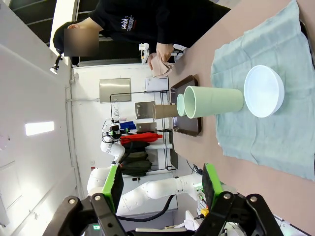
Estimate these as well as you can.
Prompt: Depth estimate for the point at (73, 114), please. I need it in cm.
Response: 411.3 cm.

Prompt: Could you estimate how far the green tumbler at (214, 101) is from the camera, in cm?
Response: 43.0 cm.

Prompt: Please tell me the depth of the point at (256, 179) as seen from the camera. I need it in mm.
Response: 440 mm.

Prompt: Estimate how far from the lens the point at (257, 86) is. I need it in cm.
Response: 36.7 cm.

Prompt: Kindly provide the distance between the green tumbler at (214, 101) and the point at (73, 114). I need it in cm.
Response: 434.1 cm.

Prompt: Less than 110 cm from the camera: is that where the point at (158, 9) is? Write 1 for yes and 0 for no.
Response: 1

